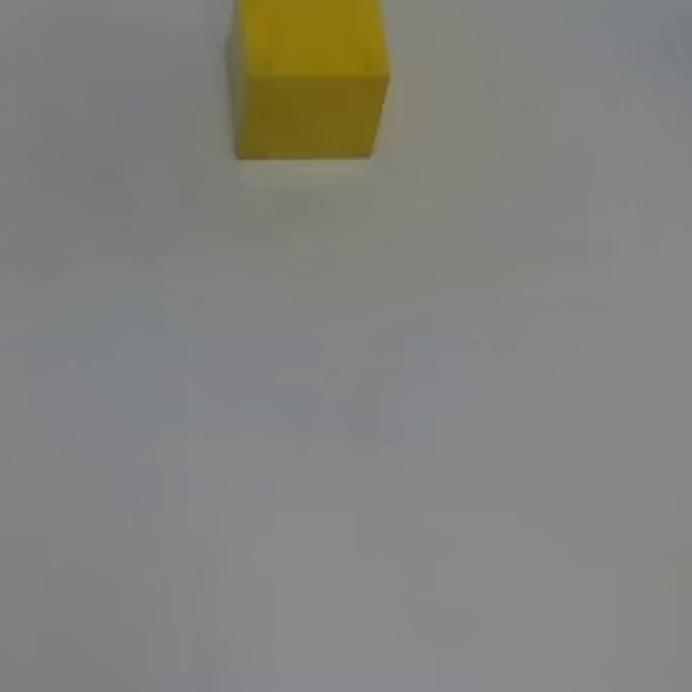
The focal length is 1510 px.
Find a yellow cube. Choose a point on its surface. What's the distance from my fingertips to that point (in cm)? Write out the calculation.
Where the fingertips would meet: at (329, 531), depth ~ 12.4 cm
Yellow cube: at (311, 66), depth ~ 41.2 cm
Forward = object depth - fingertip depth = 41.2 - 12.4 = 28.8 cm
Right of the fingertips ~ 0.3 cm
Down from the fingertips ~ -5.6 cm
Straight-line distance = sqrt(forward**2 + right**2 + down**2) = sqrt(28.8**2 + 0.3**2 + (-5.6)**2) = 29.3 cm
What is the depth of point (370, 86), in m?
0.42
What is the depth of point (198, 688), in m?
0.35
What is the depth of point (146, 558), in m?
0.37
